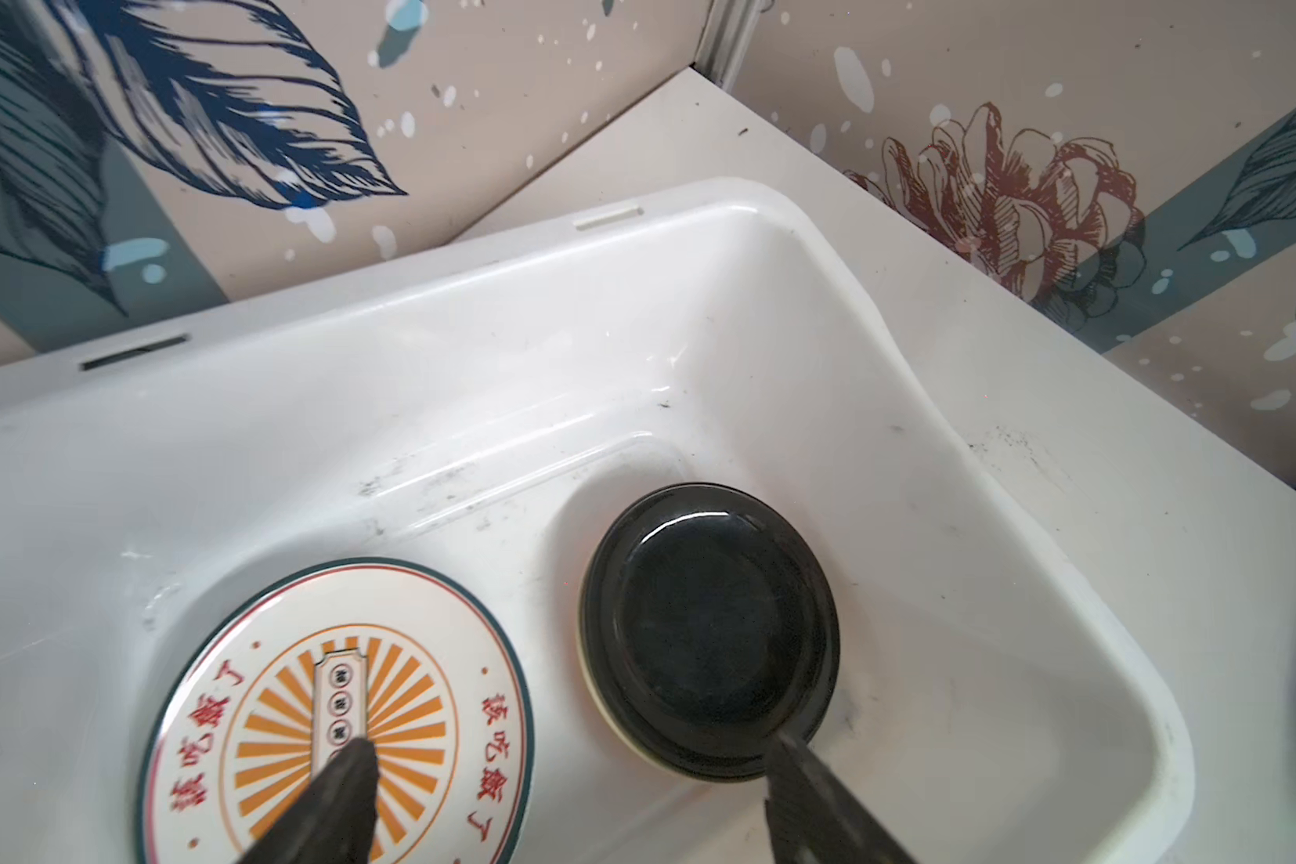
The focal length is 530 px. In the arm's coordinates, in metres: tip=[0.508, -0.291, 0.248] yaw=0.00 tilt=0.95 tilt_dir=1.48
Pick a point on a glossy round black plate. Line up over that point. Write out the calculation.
Glossy round black plate: at (707, 609)
Spot straight below the gripper: (516, 755)
Gap right in the picture ≈ 0.113 m
Gap up in the picture ≈ 0.073 m
Picture right, in the arm's axes = (cos(yaw), sin(yaw)) = (cos(0.00), sin(0.00)) = (1.000, 0.000)
Picture up, in the arm's axes = (-sin(yaw), cos(yaw)) = (0.000, 1.000)
Move = gap right × picture right + gap up × picture up = 0.113 × (1.000, 0.000) + 0.073 × (0.000, 1.000) = (0.113, 0.073) m
Goal = tip + move = (0.508, -0.291) + (0.113, 0.073) = (0.621, -0.218) m
Distance to move = √(0.113² + 0.073²) = 0.135 m
Lined up before the move (within 0.02 m)? 0.135 ≥ 0.02, so no
